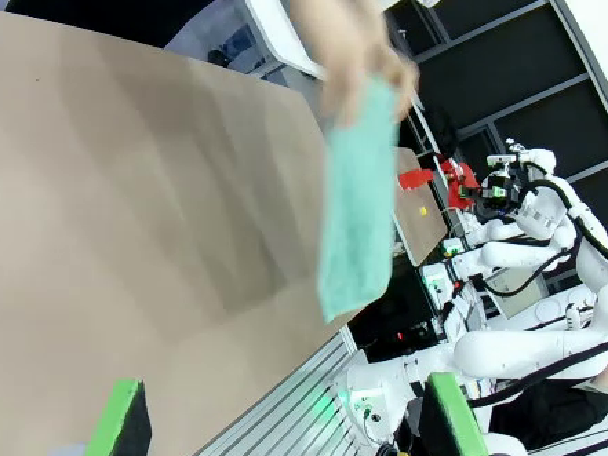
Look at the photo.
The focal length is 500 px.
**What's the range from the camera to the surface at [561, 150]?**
400.8 centimeters

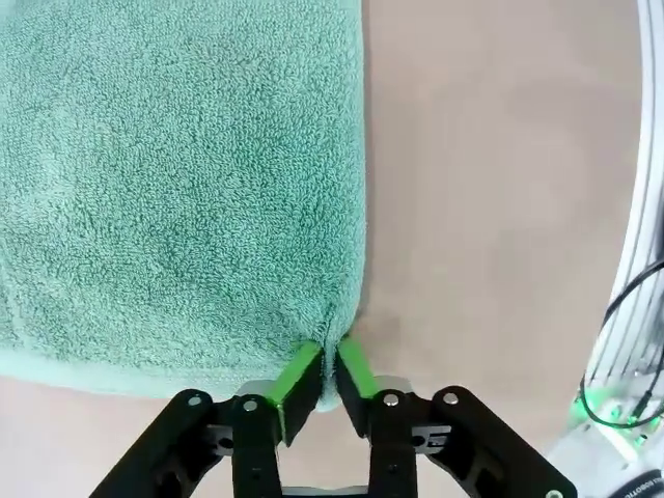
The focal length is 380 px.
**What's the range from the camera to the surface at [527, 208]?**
13.8 centimeters

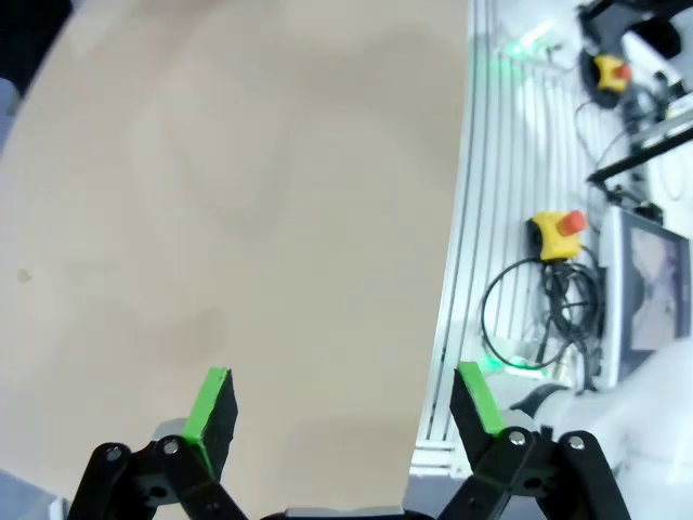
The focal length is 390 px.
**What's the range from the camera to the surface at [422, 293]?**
44.9 centimeters

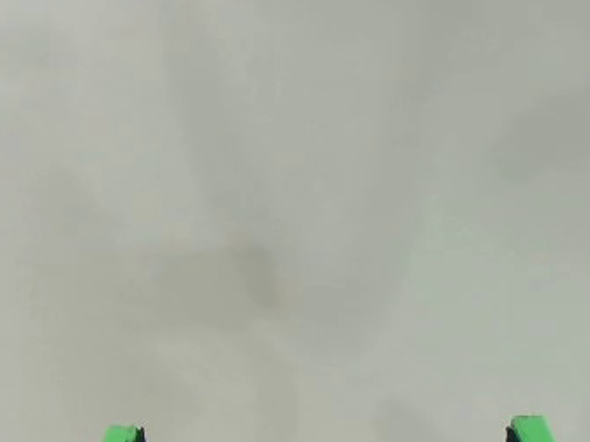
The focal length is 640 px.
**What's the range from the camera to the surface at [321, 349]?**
27.6 centimeters

